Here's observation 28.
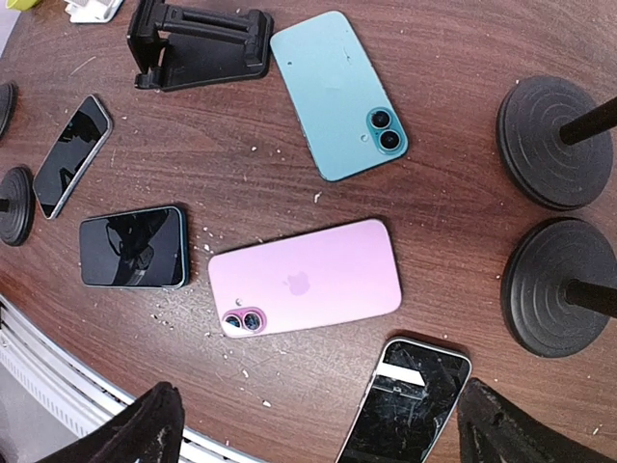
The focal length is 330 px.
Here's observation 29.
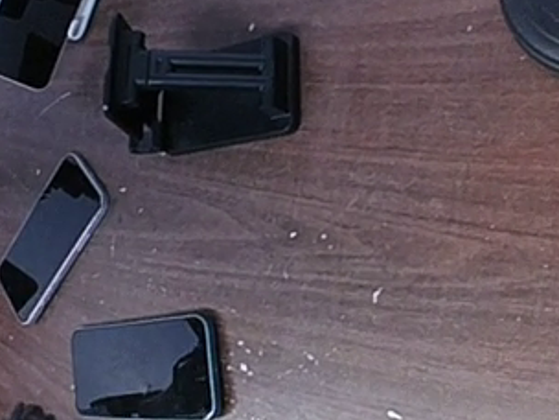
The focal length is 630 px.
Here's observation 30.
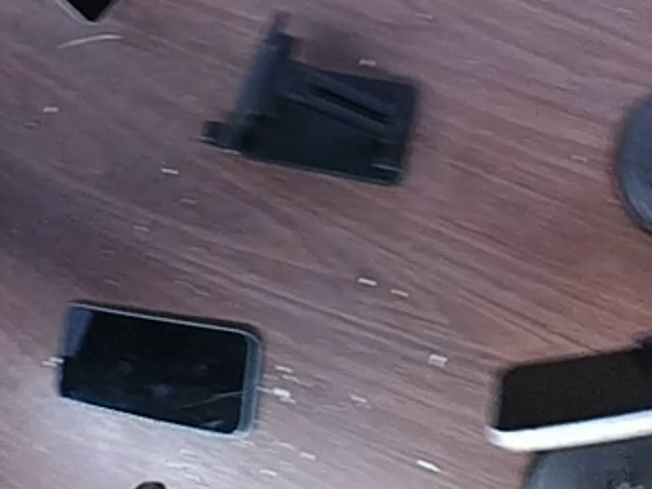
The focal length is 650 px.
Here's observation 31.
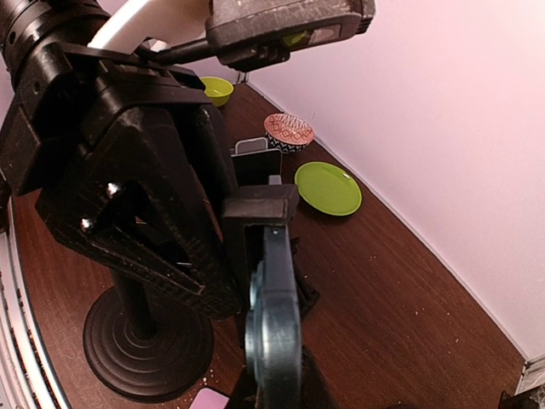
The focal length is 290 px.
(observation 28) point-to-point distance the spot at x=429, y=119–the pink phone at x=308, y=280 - 15.4 centimeters
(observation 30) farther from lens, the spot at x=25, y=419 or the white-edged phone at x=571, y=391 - The spot at x=25, y=419
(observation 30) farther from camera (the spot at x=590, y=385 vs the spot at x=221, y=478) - The spot at x=221, y=478
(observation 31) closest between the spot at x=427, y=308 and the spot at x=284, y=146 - The spot at x=427, y=308
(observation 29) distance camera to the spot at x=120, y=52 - 36.7 centimeters
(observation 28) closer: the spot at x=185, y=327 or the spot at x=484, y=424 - The spot at x=484, y=424
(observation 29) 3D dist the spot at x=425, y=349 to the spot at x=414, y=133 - 12.1 centimeters
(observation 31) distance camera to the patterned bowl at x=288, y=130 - 68.4 centimeters
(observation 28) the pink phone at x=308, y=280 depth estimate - 24.2 centimeters
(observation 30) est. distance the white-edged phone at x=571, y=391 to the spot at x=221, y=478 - 24.9 centimeters
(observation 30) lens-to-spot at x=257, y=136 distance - 43.5 centimeters
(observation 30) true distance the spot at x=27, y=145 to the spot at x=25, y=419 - 21.1 centimeters
